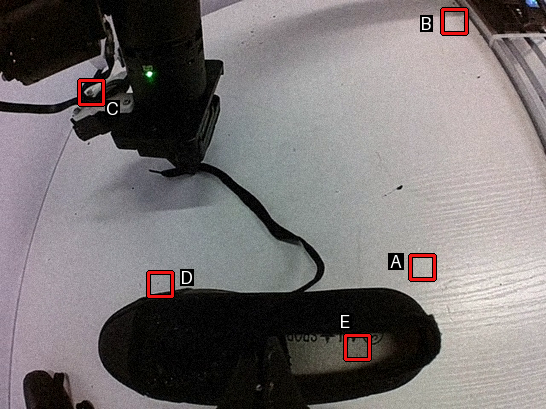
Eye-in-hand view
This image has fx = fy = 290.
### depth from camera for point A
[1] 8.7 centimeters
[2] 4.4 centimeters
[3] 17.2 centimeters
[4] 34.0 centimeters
3

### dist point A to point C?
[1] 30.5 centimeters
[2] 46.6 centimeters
1

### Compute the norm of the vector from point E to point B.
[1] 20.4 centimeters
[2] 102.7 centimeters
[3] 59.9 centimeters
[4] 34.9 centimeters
4

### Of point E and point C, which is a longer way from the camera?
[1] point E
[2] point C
2

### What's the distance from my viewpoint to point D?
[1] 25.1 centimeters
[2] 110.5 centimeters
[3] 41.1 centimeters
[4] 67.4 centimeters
1

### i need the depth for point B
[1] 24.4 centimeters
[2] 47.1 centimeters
1

